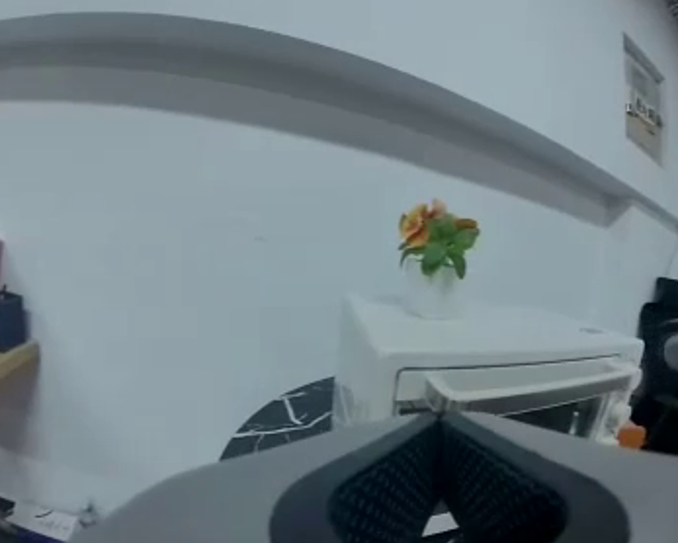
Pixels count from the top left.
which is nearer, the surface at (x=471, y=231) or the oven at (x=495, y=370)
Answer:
That's the oven at (x=495, y=370).
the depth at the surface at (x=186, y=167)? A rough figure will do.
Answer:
It's about 70 centimeters away.
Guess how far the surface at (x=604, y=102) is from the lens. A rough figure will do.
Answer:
About 69 centimeters from the camera.
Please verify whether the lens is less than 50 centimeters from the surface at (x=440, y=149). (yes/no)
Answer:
No.
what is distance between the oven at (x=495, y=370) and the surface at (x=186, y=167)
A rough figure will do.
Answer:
~76 centimeters
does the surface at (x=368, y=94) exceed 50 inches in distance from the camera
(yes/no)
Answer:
No.
